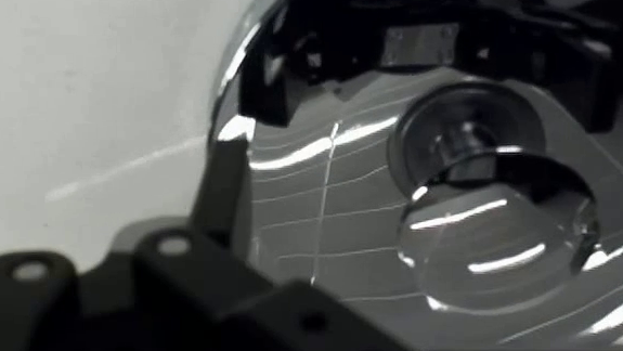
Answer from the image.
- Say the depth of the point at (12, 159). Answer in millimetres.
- The camera is 202 mm from the point at (12, 159).
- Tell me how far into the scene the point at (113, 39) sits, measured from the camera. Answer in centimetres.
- Roughly 18.6 cm.
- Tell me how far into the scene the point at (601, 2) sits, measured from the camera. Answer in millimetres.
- Depth: 170 mm.
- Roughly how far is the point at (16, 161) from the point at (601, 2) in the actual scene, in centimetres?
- It's about 14.6 cm.
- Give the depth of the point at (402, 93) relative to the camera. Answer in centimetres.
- It's 18.2 cm away.
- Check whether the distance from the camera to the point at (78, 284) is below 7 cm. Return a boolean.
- False
